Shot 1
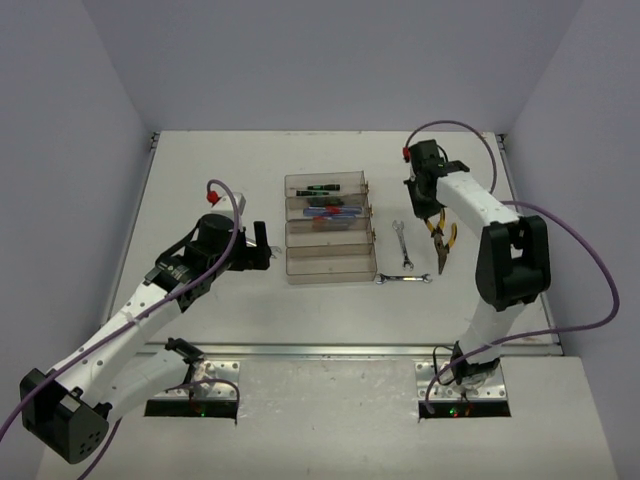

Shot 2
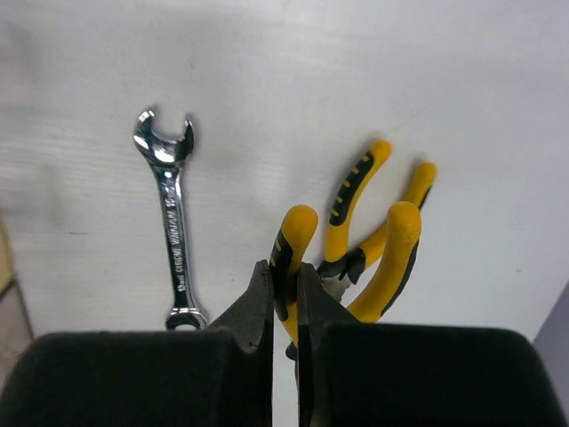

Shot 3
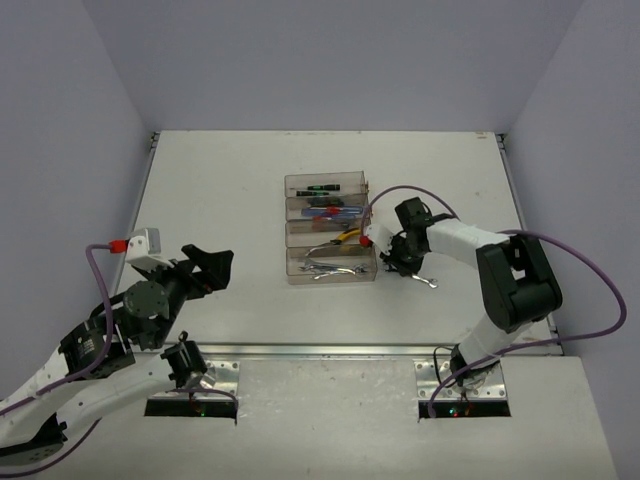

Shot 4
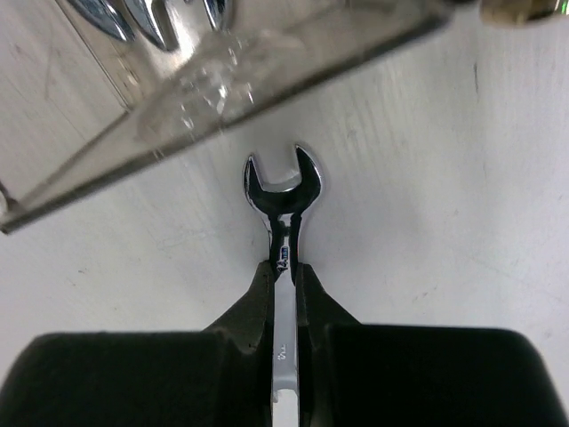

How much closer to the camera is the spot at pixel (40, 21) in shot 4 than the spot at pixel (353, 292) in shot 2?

16.3 centimetres

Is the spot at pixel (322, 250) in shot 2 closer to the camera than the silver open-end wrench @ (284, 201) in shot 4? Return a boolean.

False

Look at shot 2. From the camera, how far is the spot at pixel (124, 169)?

18.5 centimetres

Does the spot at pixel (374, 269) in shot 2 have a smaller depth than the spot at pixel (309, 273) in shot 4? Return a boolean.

False

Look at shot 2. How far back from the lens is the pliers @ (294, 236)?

12.7 centimetres

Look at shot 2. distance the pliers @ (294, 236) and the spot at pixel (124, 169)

11.1 centimetres

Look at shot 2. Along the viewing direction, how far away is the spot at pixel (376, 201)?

22.8 centimetres

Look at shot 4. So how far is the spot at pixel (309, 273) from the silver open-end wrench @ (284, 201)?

2.8 centimetres

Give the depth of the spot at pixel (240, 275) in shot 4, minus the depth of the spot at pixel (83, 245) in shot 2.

-5.0 centimetres

